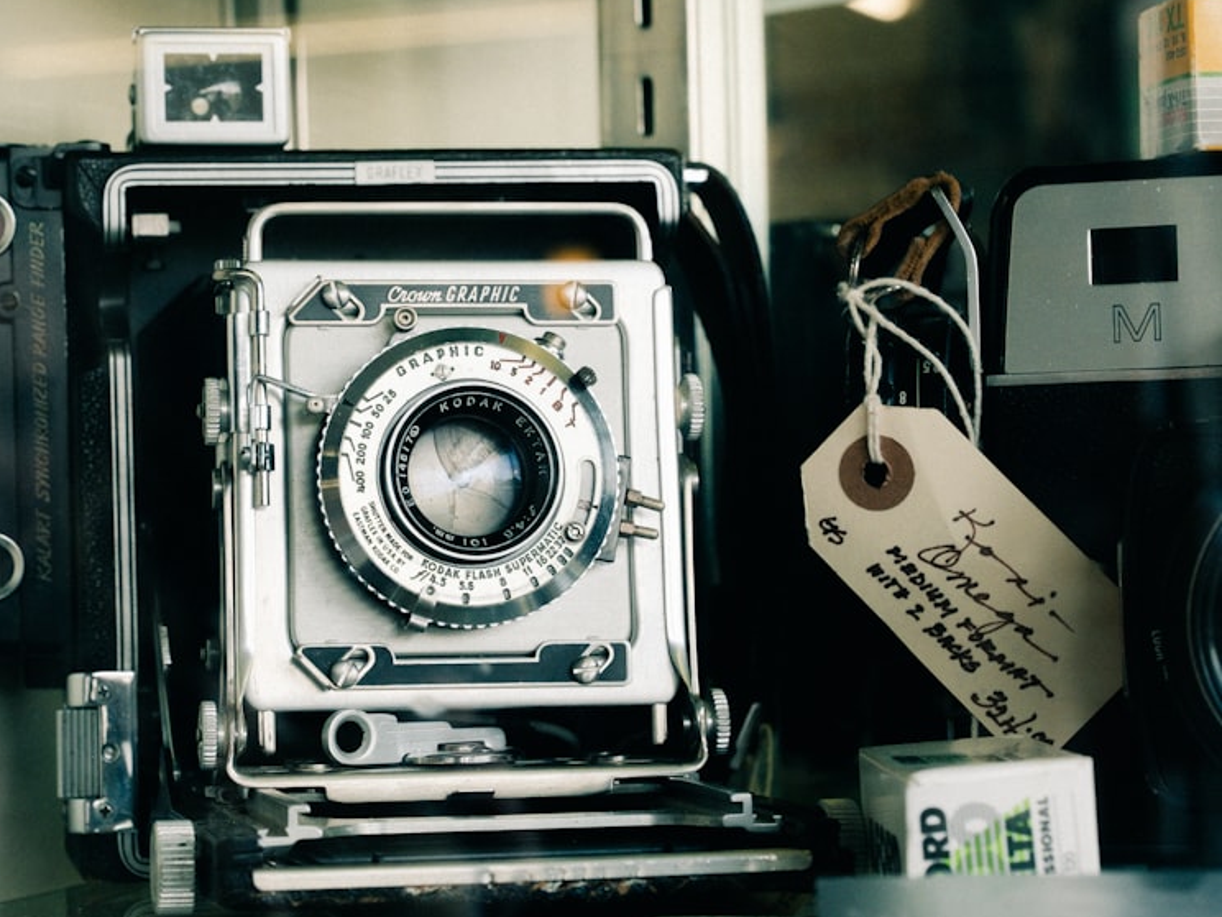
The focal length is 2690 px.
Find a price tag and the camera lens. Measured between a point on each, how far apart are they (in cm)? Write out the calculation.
Price tag: pixel (968, 574), depth: about 51.8 cm
Camera lens: pixel (467, 475), depth: about 53.2 cm
Offset in the image plane: about 9.8 cm
Depth offset = 53.2 - 51.8 = 1.4 cm
Distance = sqrt(offset in the image plane^2 + depth offset^2) = sqrt(9.8^2 + 1.4^2) = 9.9 cm
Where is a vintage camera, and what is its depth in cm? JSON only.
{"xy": [337, 508], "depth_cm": 52.4}
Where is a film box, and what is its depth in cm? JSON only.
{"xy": [979, 807], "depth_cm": 45.5}
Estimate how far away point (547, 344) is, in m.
0.539
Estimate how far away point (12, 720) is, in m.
0.598
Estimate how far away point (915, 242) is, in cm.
56.1
